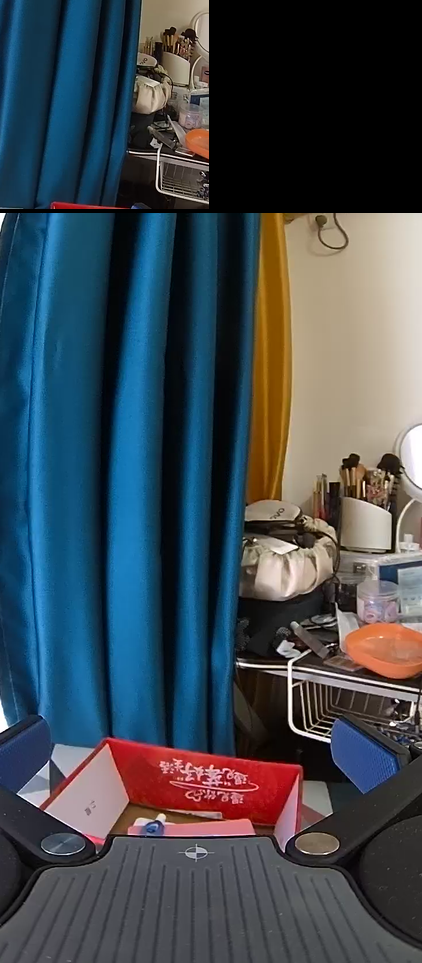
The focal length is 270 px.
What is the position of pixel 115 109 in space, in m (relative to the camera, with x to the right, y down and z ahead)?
(0.029, 0.012, 0.720)

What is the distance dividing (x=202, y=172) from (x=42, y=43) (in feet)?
2.07

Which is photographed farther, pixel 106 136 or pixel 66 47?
pixel 106 136

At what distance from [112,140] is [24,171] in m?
0.25

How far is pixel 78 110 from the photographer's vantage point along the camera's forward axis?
65.8cm

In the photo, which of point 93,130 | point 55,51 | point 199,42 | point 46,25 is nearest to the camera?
point 46,25

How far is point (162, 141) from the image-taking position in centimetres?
78.7

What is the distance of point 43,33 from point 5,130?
0.25m

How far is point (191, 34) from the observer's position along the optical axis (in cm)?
106.0

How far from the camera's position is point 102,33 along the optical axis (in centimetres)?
65.4

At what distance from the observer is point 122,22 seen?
2.160 feet

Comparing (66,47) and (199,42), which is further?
(199,42)

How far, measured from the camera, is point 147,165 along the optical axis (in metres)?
1.30

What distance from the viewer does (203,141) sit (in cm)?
74.8

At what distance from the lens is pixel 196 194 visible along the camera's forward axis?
74.5cm

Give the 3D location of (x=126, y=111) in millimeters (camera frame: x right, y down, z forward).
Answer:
(56, 18, 712)

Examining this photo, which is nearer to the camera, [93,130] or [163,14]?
[93,130]

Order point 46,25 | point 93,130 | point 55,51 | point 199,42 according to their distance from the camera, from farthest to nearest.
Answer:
point 199,42
point 93,130
point 55,51
point 46,25

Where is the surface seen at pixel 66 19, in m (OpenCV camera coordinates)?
(-0.077, -0.192, 0.592)

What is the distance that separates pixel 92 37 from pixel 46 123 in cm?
23.5

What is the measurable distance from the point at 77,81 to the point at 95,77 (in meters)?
0.07

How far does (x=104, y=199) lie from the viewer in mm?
784

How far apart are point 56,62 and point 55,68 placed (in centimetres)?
1.4
